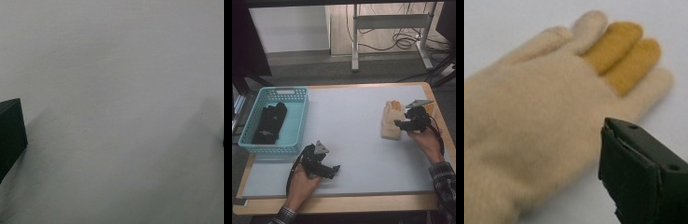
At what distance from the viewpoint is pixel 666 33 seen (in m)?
0.24

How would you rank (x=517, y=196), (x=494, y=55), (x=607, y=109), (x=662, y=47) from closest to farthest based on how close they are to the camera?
(x=517, y=196)
(x=607, y=109)
(x=494, y=55)
(x=662, y=47)

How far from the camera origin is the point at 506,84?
14.9 centimetres

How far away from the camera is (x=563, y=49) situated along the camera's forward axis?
0.18 m

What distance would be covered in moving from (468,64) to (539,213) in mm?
105

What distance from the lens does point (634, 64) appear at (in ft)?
0.65

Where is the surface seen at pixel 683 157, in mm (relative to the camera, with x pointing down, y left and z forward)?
(26, -58, 184)

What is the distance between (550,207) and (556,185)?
20 millimetres

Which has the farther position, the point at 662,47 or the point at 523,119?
the point at 662,47

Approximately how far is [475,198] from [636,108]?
0.10 metres

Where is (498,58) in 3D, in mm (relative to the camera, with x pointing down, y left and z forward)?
(-36, 51, 194)

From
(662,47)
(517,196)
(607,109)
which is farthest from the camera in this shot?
(662,47)

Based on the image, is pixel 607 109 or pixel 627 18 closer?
pixel 607 109

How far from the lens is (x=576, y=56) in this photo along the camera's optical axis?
0.18 metres

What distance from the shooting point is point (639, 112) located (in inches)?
7.24

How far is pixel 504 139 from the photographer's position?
0.14 m

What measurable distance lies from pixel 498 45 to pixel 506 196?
113mm

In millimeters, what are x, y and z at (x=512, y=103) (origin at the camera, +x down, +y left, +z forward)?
(-4, 31, 143)

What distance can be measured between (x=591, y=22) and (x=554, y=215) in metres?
0.13

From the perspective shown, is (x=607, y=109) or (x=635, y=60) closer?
(x=607, y=109)

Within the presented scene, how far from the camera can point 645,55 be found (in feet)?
0.67

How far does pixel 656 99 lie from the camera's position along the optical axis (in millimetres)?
195
